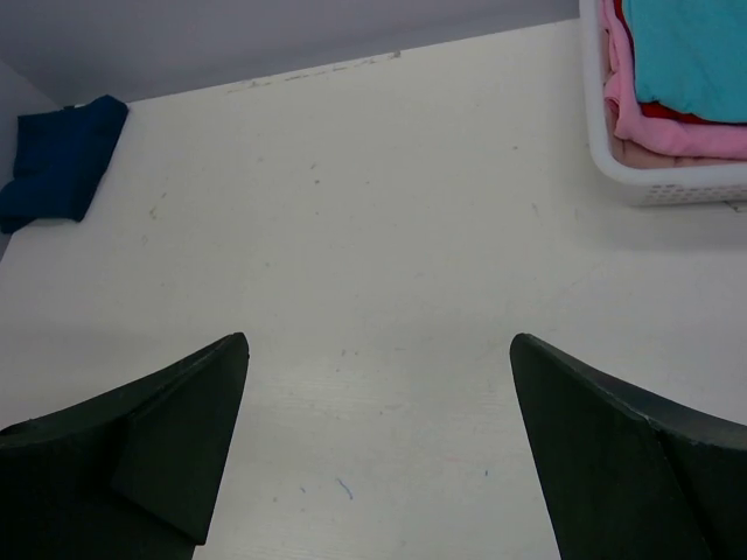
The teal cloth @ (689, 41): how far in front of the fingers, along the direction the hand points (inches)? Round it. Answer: I'd say 14 inches.
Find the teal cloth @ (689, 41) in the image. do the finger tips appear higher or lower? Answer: In the image, the finger tips appear lower than the teal cloth @ (689, 41).
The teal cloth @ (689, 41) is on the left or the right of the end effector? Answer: Looks like right.
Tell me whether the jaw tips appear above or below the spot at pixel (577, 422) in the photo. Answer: The jaw tips appear above the spot at pixel (577, 422) in the photo.
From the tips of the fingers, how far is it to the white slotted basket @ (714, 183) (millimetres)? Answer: 366 millimetres away.
